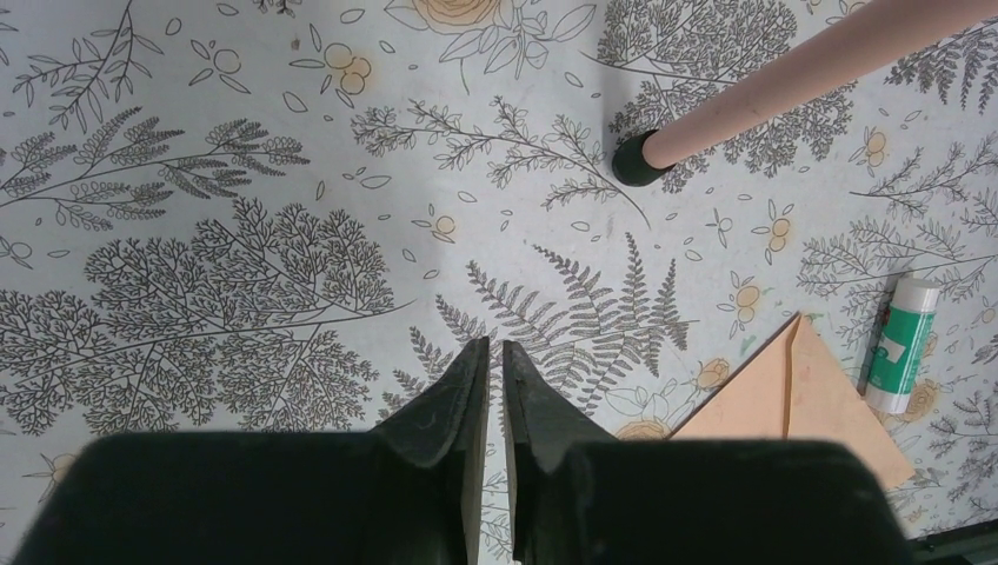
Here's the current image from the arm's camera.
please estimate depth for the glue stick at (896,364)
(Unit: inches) 10.7in.
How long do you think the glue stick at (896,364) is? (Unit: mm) 76mm.
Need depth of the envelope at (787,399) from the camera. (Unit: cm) 27.6cm.
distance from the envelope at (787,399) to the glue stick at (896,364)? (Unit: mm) 60mm.
